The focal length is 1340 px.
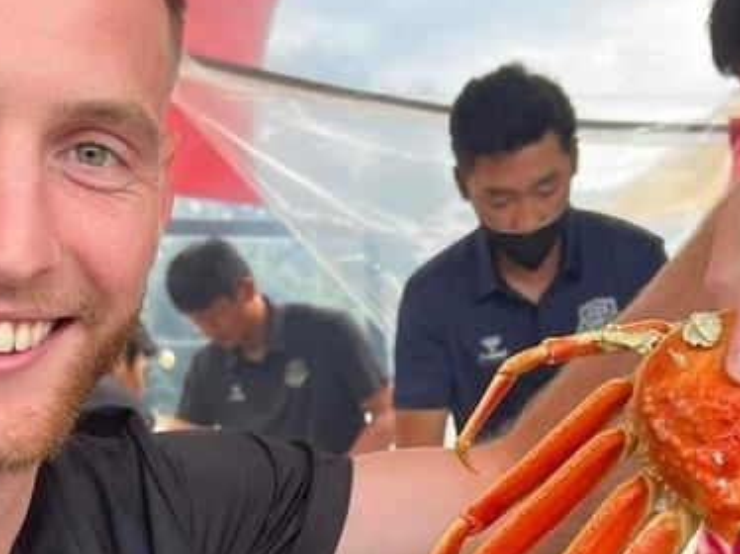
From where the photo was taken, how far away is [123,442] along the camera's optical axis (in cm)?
146

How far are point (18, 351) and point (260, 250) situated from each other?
2.94 metres

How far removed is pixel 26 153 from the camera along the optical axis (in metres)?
1.05

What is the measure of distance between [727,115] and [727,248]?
282 centimetres

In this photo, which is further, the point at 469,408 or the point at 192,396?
the point at 192,396

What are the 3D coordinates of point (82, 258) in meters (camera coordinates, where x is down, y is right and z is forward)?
(-0.02, -0.24, 1.12)

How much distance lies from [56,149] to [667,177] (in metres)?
3.18

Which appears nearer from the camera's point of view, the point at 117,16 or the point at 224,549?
the point at 117,16

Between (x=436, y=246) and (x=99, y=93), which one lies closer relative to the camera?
(x=99, y=93)

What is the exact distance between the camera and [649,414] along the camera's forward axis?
119 centimetres

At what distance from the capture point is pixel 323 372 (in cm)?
426

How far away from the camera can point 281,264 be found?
4.08m

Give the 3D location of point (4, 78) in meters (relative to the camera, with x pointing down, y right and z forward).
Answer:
(-0.16, -0.28, 1.04)

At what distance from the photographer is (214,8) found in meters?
3.44

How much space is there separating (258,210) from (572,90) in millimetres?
985

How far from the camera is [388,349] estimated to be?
429 cm

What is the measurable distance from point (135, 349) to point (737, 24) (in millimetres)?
1860

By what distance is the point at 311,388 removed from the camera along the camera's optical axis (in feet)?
14.1

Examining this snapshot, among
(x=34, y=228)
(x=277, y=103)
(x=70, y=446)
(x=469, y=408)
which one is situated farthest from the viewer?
(x=277, y=103)

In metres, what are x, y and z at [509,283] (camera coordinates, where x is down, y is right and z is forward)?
(0.02, 0.32, 3.05)

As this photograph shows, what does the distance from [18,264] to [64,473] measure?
0.38 meters

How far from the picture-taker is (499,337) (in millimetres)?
3033

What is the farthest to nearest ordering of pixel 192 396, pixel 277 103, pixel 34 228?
1. pixel 192 396
2. pixel 277 103
3. pixel 34 228
